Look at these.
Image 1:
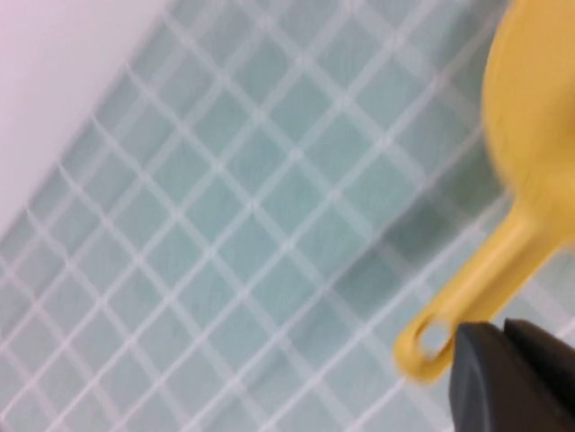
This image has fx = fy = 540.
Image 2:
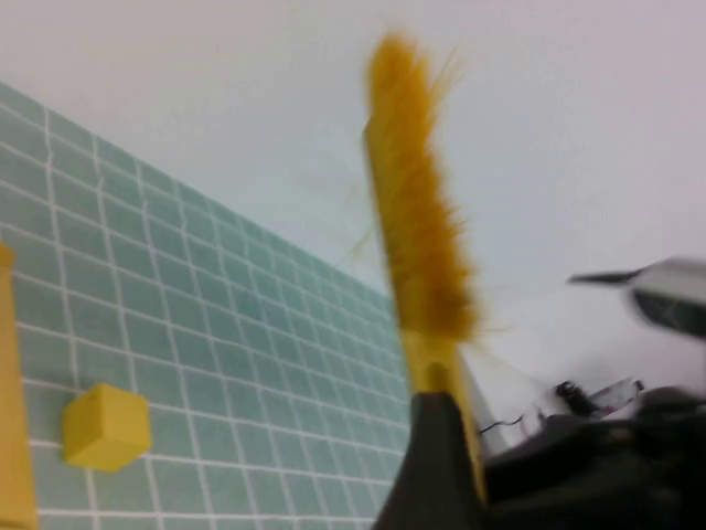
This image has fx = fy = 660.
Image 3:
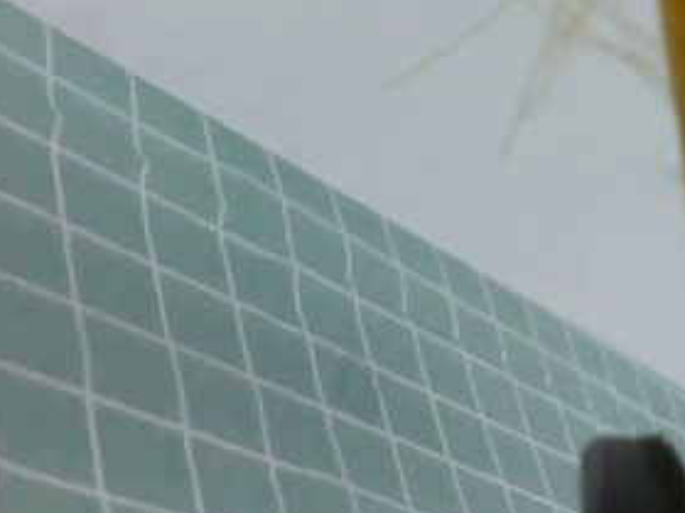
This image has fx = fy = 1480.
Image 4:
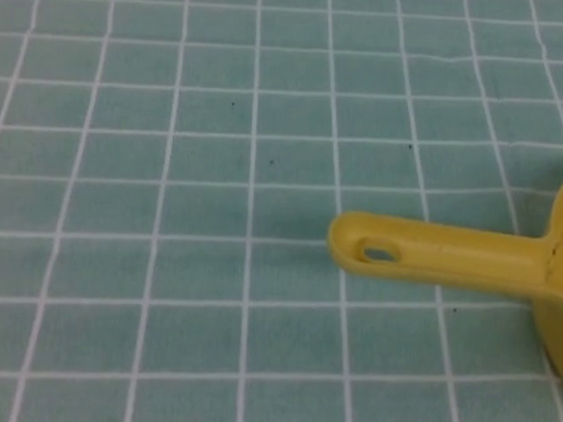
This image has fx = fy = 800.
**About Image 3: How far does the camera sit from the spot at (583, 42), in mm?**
~783 millimetres

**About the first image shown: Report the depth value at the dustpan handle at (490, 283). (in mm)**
~332 millimetres

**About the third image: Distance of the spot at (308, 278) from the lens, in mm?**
~747 millimetres

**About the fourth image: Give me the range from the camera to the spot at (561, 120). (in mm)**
~531 millimetres

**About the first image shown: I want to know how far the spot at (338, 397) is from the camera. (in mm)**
~404 millimetres

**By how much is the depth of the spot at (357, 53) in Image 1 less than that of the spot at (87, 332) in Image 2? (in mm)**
74 millimetres

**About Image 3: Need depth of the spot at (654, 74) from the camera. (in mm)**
~816 millimetres

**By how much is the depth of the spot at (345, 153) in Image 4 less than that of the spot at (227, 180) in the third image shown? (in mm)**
234 millimetres

